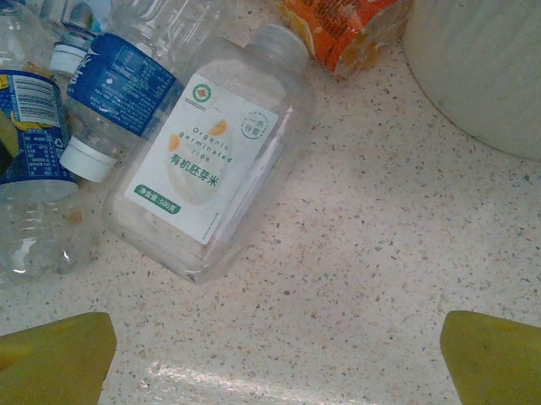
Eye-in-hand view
how far away is the point at (311, 144) from the camera in this shot 24.1 centimetres
How far does the point at (199, 112) lie from the point of view of this shot? 19.8 centimetres
From this vantage point, how far off is the point at (244, 159)? 19.2 centimetres
How far is the white label at (203, 160) away from the orange-labelled bottle at (347, 25)? 11.3 centimetres
Tell me: the orange-labelled bottle at (347, 25) or the point at (411, 216), which is nearer the camera? the orange-labelled bottle at (347, 25)
Find the distance between the white label at (203, 160) and the camera. 19.6 centimetres
Guess how far the point at (94, 205) is from the lens. 25.7 centimetres
